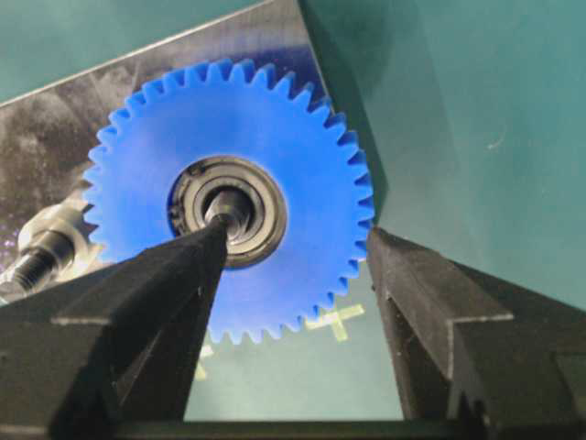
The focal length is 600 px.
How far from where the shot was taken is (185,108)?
16.6 centimetres

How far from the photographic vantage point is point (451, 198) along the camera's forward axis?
0.241 meters

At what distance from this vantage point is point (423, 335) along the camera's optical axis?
0.381ft

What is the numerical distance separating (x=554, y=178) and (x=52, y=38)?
0.658 ft

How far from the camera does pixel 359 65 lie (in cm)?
22.2

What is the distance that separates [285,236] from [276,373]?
122mm

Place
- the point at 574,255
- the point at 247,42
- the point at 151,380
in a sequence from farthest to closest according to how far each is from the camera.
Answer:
the point at 574,255
the point at 247,42
the point at 151,380

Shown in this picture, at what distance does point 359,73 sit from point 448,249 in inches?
3.27

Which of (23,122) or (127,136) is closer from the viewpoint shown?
(127,136)

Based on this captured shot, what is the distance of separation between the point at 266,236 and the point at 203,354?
0.119 metres

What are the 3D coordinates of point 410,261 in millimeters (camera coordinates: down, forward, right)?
(7, 122, 25)

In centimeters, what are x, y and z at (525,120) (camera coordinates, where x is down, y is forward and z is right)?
(-4.1, 22.7, 9.0)

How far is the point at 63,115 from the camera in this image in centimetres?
21.1

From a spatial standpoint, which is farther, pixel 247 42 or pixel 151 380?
pixel 247 42

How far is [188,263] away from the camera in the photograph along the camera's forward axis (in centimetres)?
13.4

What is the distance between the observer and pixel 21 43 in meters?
0.224

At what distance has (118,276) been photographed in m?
0.112

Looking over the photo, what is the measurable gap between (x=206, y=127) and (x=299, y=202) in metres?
0.034

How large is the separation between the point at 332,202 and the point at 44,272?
0.306 feet

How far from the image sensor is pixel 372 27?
21.6cm

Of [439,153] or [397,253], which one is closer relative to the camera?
[397,253]

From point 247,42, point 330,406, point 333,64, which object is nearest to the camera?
point 247,42

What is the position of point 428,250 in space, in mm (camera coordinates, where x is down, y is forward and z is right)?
(5, 130, 31)
